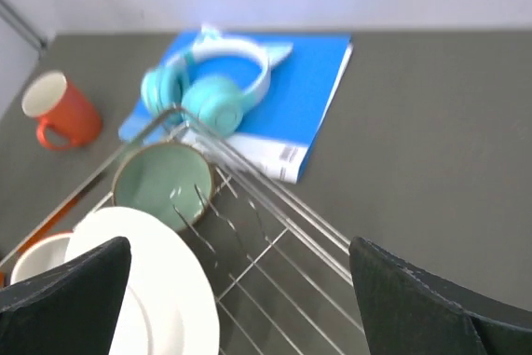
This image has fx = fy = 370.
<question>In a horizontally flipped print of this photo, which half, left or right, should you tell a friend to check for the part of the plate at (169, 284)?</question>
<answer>right</answer>
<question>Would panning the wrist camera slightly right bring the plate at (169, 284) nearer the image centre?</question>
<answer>no</answer>
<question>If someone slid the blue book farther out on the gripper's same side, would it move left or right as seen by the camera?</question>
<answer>right</answer>
